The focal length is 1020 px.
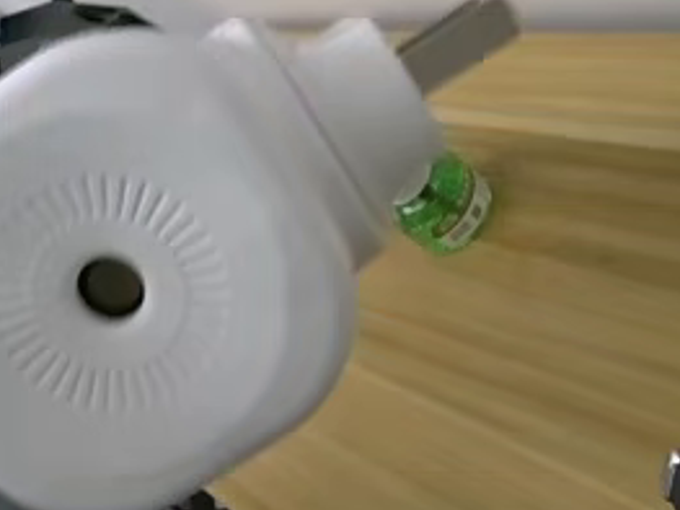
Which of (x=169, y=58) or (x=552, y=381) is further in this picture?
(x=552, y=381)

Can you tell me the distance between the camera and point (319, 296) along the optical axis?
0.401 ft

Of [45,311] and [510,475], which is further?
[510,475]

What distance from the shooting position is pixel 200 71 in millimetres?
116

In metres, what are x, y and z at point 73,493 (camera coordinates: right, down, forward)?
(-0.034, 0.030, 0.124)

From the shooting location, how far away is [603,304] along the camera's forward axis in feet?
1.429

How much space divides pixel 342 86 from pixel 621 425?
30.3 cm

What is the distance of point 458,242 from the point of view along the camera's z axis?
0.508 m

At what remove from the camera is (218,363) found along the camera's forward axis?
0.404 ft

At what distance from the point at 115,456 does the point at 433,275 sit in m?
0.403

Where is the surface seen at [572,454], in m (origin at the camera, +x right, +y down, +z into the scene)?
(0.092, 0.080, 0.409)

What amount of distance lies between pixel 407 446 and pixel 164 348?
36.3 centimetres

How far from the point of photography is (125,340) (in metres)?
0.123

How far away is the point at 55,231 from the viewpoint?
118 mm

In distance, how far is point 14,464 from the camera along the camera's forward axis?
0.122 m

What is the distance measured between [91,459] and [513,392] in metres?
0.341

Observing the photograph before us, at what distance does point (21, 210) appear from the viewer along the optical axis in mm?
117

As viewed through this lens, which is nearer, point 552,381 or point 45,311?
point 45,311

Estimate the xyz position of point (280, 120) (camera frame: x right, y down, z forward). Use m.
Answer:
(-0.007, -0.016, 0.123)

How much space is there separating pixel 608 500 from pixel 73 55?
1.062 feet

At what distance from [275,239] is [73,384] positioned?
0.031 m
